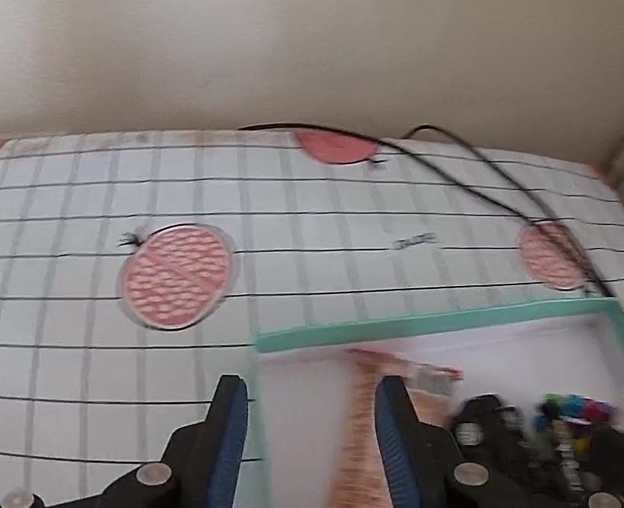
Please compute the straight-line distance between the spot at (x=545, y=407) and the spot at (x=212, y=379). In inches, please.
6.6 in.
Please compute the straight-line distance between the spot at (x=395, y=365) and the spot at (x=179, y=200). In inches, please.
6.4 in.
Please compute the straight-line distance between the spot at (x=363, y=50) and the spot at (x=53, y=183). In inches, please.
10.2 in.
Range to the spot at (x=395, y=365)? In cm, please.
20.6 cm.
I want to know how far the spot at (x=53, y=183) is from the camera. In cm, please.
26.5 cm.
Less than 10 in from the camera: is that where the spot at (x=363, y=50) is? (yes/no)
No.
